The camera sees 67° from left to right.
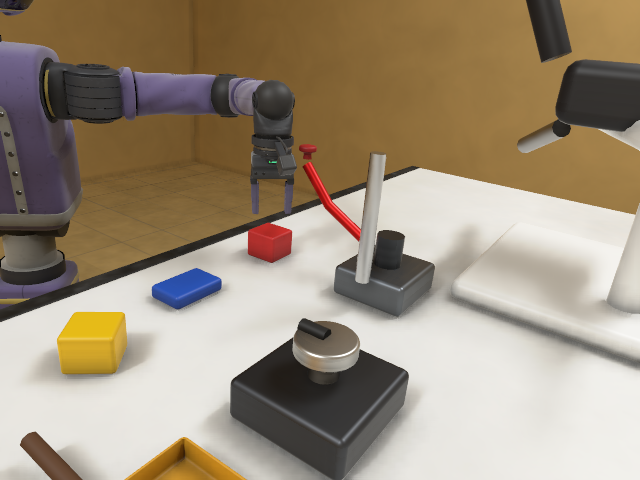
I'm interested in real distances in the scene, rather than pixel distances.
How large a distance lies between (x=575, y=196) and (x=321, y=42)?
2.177 metres

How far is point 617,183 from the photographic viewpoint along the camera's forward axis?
9.609ft

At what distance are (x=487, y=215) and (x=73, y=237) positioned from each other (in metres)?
2.625

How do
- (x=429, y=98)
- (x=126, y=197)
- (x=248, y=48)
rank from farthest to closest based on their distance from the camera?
(x=248, y=48), (x=126, y=197), (x=429, y=98)

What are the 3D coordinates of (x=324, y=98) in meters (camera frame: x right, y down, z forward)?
(0.036, -1.145, 3.931)

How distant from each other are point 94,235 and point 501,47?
2835 millimetres

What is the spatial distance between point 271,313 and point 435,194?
0.816 m

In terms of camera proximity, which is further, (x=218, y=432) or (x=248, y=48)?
(x=248, y=48)

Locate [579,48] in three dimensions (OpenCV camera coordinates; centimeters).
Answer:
(152.5, -112.6, 285.6)

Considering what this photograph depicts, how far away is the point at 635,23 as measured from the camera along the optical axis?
2678 millimetres

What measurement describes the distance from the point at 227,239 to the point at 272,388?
51.3 centimetres

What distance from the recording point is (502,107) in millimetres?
3184

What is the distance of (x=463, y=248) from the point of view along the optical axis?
1009 mm

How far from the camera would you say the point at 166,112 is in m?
0.917

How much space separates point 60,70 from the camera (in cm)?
83.1

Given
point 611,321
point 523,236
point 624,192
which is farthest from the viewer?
point 624,192

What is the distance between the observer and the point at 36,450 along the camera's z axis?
0.410m

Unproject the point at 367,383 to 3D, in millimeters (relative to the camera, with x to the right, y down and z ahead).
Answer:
(49, 147, 499)

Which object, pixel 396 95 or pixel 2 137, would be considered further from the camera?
pixel 396 95

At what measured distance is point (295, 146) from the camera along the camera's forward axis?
4225mm

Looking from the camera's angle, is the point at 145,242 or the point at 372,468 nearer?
the point at 372,468

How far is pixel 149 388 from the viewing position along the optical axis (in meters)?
0.539

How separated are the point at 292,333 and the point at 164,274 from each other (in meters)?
0.262
